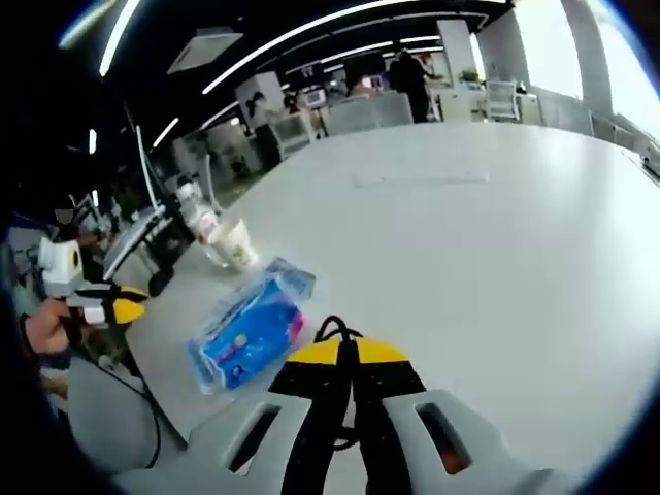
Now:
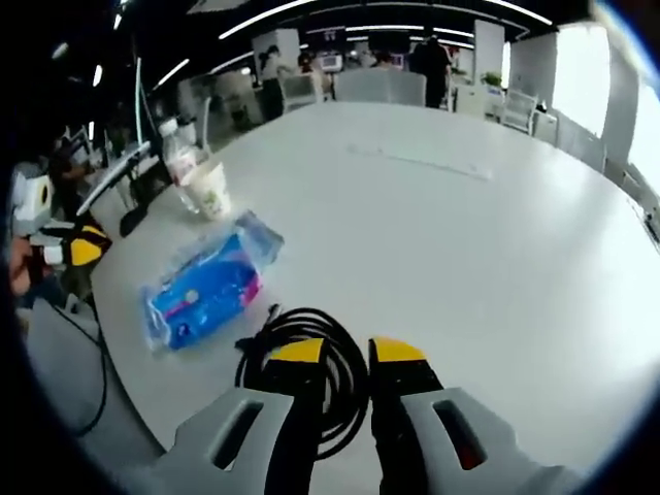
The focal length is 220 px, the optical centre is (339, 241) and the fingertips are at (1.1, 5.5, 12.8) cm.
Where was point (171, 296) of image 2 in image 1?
[222, 342]
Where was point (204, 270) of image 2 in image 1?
[249, 315]
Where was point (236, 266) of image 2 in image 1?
[278, 307]
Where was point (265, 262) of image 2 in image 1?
[303, 299]
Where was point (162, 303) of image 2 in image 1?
[213, 350]
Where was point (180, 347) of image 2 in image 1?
[237, 385]
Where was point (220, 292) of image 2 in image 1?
[266, 332]
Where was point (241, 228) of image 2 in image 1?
[276, 274]
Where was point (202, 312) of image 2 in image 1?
[253, 353]
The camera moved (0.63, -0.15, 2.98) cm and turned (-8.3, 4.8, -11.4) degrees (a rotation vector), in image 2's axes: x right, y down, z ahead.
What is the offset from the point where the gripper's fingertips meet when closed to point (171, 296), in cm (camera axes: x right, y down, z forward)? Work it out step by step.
In image 1: (222, 342)
Lens distortion: too large to triangulate
Estimated depth: about 17.5 cm
Right of the camera: about -17.7 cm
Down from the camera: about 5.8 cm
From the fingertips = (right, down, depth) - fingertips = (-17.7, 5.8, 17.5) - (1.1, 5.5, 12.8) = (-18.8, 0.3, 4.7) cm
Is that point where the fingertips would close? no
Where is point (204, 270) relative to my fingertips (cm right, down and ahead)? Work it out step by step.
In image 1: (249, 315)
Lens distortion: too large to triangulate
Estimated depth: about 19.9 cm
Right of the camera: about -14.3 cm
Down from the camera: about 3.1 cm
From the fingertips = (right, down, depth) - fingertips = (-14.3, 3.1, 19.9) - (1.1, 5.5, 12.8) = (-15.4, -2.4, 7.1) cm
Is that point where the fingertips would close? no
